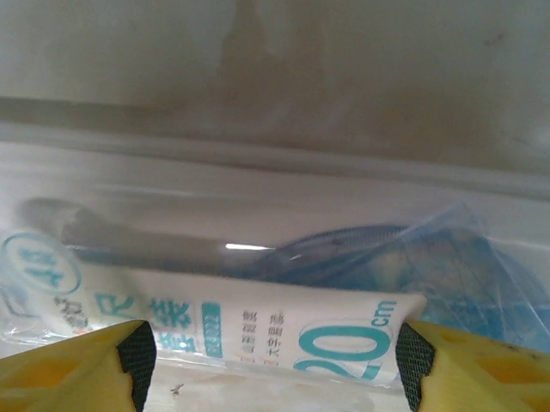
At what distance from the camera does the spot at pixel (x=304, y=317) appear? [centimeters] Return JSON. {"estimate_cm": 9.0}
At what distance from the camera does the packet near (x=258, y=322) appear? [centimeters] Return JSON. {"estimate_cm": 9.3}
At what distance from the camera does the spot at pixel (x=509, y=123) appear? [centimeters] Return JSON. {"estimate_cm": 6.5}
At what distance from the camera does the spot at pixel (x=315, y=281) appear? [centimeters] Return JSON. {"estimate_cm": 9.1}
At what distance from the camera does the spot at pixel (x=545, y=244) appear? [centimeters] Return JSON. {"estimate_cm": 7.9}
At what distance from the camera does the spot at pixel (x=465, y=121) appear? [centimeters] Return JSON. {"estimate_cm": 6.6}
